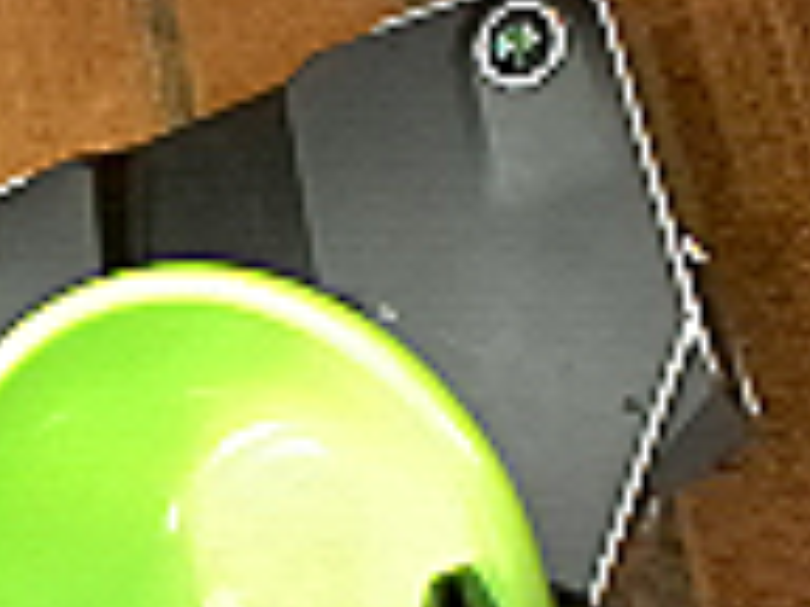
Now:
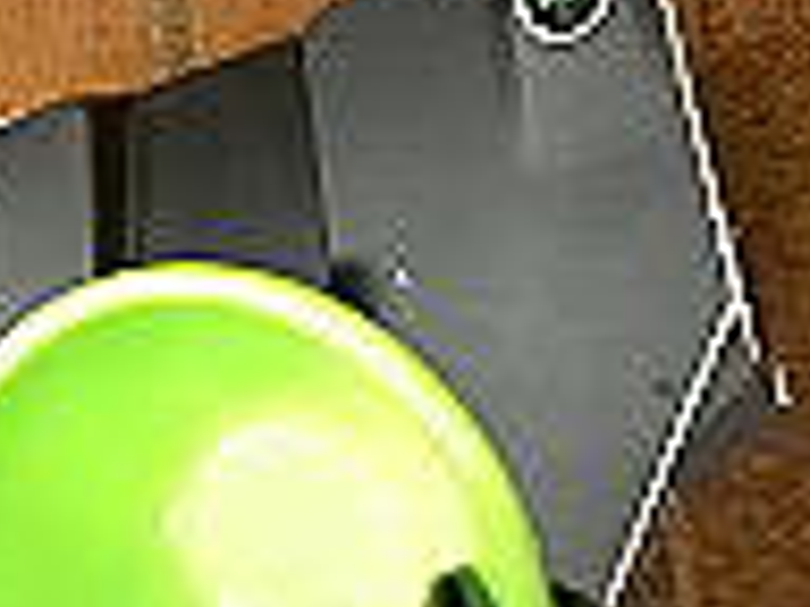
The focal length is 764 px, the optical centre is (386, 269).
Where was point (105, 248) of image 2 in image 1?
hidden
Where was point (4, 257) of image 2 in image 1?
hidden
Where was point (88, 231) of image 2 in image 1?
hidden
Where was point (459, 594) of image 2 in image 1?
on the gripper
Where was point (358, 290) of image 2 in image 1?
hidden
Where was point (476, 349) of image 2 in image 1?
out of view
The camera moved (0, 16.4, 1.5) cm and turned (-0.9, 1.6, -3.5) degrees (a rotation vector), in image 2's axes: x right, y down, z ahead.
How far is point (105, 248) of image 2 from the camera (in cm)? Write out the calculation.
Match in image 1: hidden, so can't triangulate
Depth by eye ≈ 57.1 cm
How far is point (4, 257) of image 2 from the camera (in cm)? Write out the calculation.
Match in image 1: hidden, so can't triangulate
Depth by eye ≈ 59.9 cm
